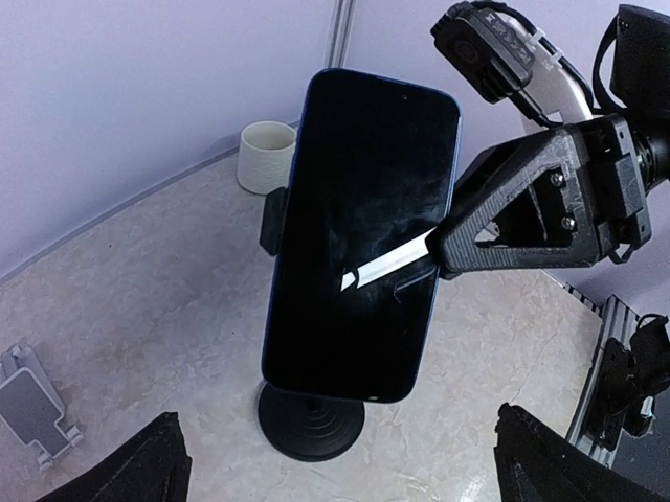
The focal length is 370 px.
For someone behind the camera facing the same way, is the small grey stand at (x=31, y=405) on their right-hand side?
No
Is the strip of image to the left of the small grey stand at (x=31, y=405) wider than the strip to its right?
No
